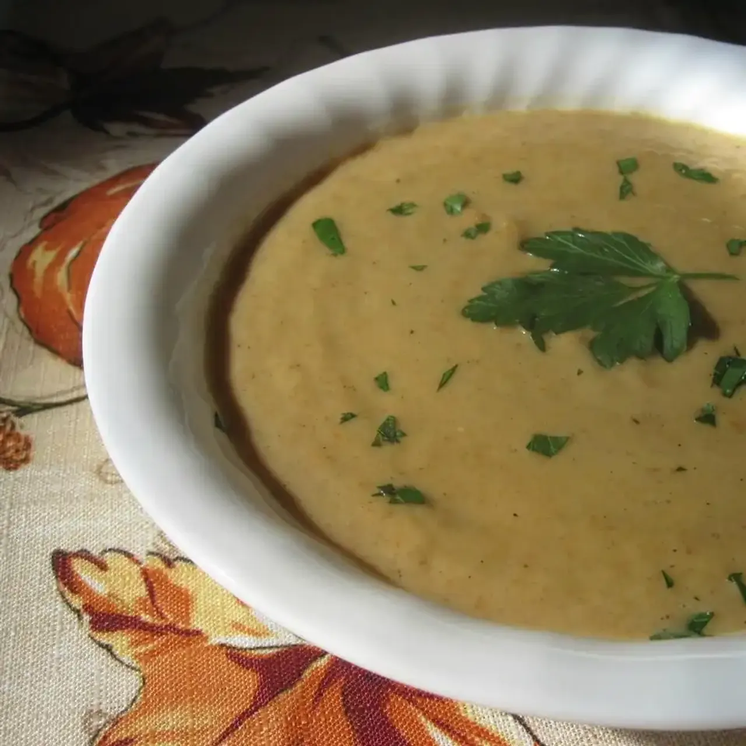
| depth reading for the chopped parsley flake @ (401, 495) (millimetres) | 229 |
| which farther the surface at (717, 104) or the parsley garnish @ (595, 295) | surface at (717, 104) |
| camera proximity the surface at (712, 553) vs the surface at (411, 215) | surface at (712, 553) |
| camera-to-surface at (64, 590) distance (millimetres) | 237 |
